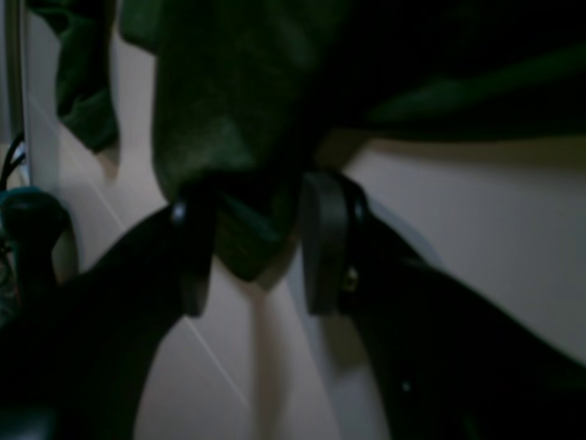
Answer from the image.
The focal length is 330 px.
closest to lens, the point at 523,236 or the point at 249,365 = The point at 523,236
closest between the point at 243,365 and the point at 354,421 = The point at 354,421
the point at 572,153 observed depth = 75mm
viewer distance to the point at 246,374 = 170mm
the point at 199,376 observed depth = 204mm
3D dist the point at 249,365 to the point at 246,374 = 7mm
